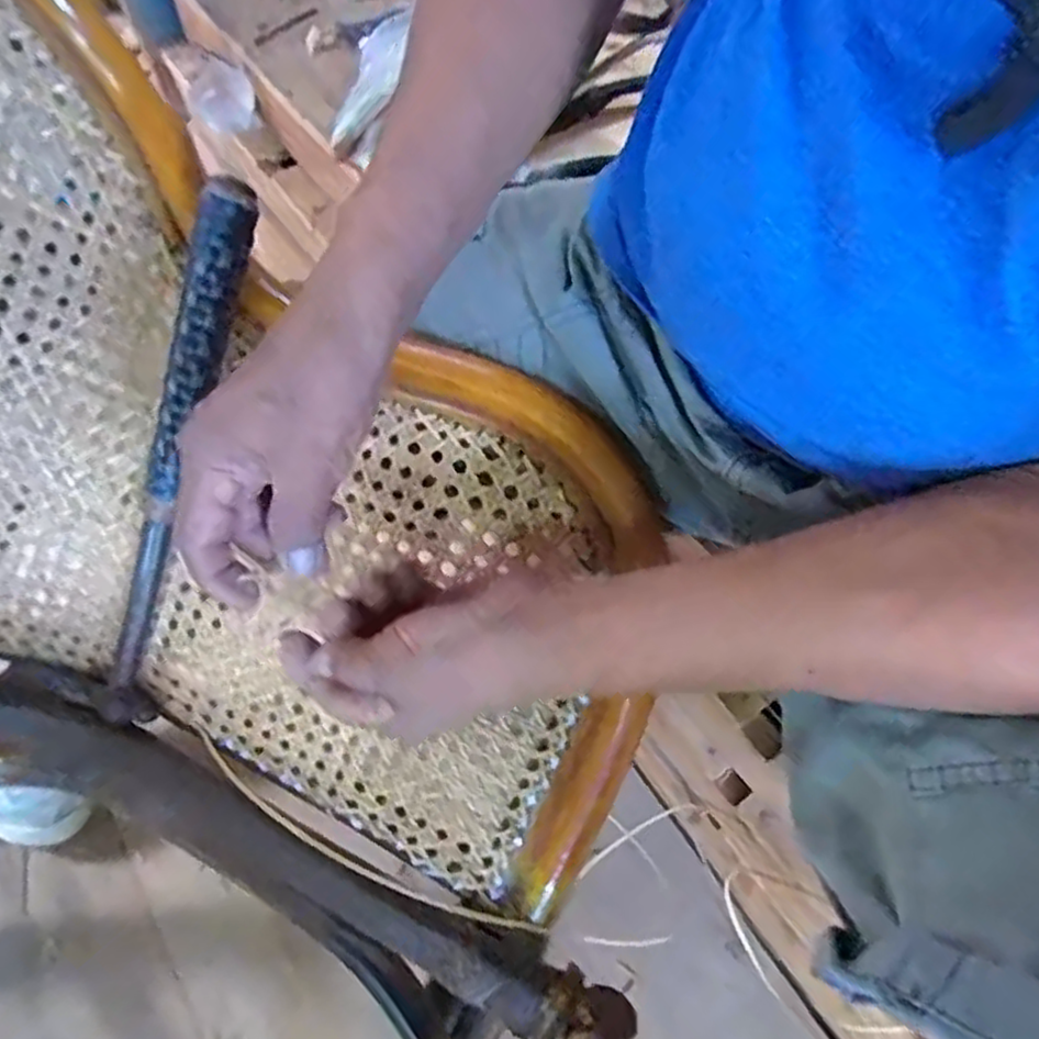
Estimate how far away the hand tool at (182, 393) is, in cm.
41.9
